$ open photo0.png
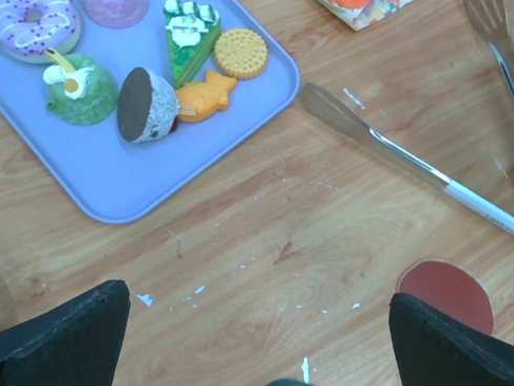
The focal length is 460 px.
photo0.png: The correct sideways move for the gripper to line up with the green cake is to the left.
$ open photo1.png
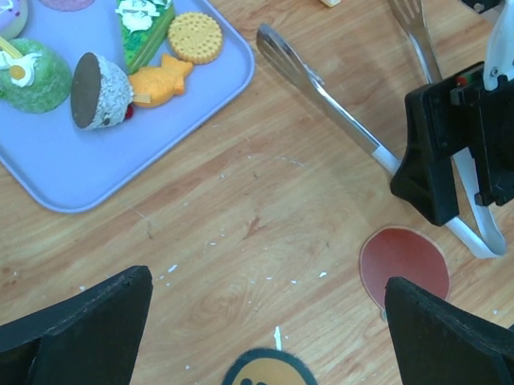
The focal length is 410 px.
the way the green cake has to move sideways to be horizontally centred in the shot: right.
